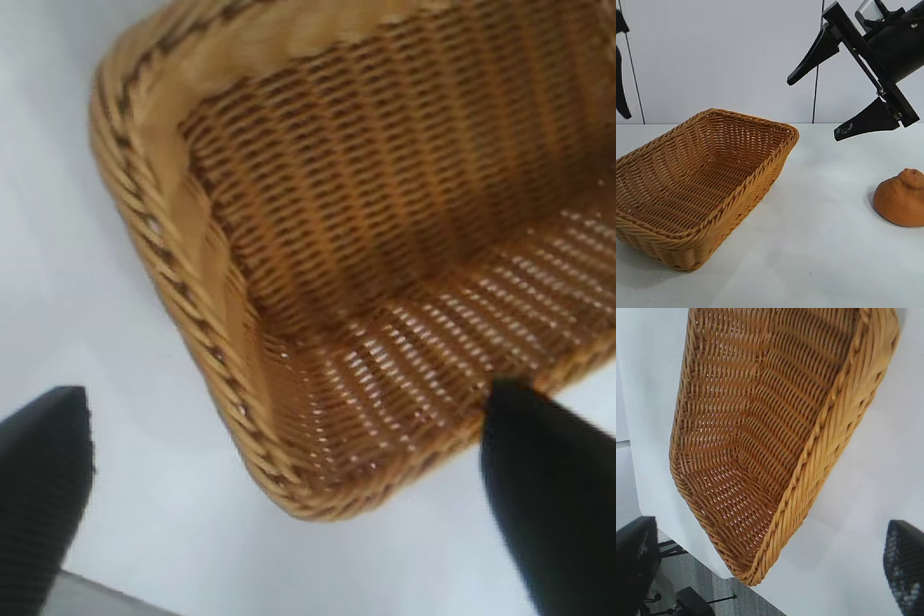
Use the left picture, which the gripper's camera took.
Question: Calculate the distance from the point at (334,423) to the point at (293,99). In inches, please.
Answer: Around 5.4 in, point to point.

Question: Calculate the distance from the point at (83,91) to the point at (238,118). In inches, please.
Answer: Around 2.5 in, point to point.

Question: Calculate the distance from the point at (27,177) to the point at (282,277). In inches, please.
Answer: Around 4.5 in, point to point.

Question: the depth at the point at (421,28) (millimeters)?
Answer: Maybe 288 mm.

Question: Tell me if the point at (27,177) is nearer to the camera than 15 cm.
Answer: No

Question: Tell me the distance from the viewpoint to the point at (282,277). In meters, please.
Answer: Maybe 0.300 m.

